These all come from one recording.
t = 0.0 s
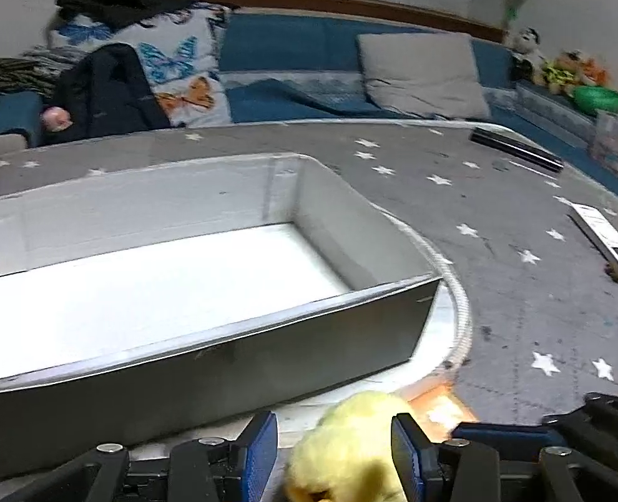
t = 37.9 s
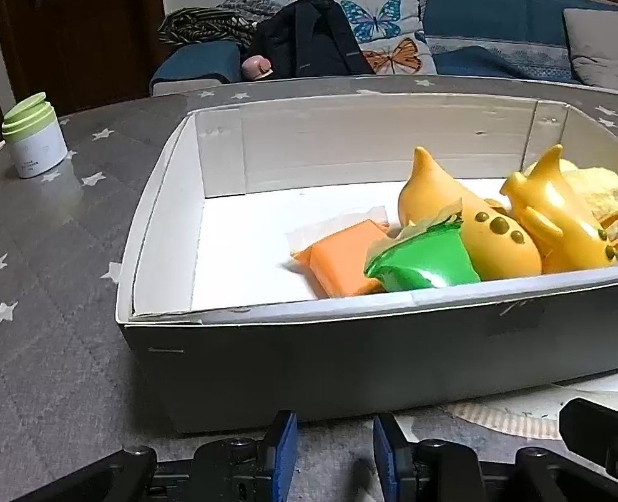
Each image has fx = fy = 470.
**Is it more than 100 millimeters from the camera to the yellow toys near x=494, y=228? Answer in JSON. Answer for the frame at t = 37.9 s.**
{"answer": true}

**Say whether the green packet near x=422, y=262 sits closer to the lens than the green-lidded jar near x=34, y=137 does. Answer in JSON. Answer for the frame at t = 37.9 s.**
{"answer": true}

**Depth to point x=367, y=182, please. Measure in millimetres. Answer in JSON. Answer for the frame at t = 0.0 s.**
{"answer_mm": 530}

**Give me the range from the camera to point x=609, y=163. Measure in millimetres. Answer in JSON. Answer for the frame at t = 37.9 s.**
{"answer_mm": 267}

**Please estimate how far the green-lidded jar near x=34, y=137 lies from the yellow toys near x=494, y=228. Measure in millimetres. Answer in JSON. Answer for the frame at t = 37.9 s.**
{"answer_mm": 440}

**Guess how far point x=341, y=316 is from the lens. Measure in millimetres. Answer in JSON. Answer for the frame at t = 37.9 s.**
{"answer_mm": 143}

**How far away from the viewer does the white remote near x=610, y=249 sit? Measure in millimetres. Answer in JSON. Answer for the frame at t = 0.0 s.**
{"answer_mm": 455}

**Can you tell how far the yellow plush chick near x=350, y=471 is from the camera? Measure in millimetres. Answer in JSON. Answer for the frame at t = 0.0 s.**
{"answer_mm": 170}

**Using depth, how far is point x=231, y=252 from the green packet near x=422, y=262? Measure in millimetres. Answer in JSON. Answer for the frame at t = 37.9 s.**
{"answer_mm": 130}

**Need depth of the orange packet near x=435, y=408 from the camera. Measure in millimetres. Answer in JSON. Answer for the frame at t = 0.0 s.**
{"answer_mm": 240}

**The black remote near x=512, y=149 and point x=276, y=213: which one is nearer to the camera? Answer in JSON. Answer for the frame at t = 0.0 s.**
{"answer": "point x=276, y=213"}

